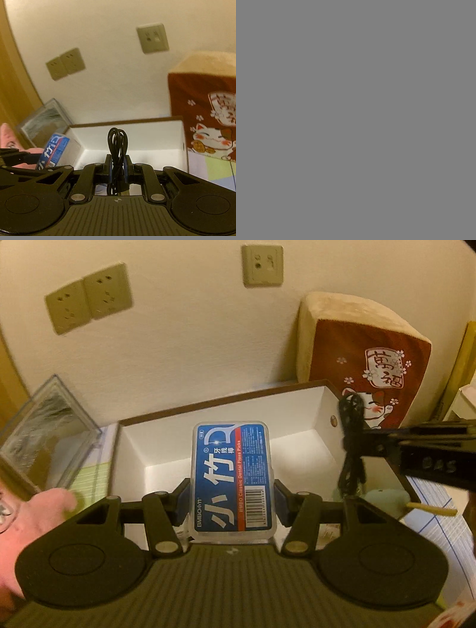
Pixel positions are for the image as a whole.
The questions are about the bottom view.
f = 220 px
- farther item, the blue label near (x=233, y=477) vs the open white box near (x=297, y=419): open white box
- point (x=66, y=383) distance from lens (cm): 37.1
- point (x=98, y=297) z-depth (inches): 11.6
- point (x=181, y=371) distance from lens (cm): 45.4
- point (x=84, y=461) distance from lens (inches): 15.5
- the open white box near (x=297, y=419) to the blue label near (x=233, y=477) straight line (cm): 28.3
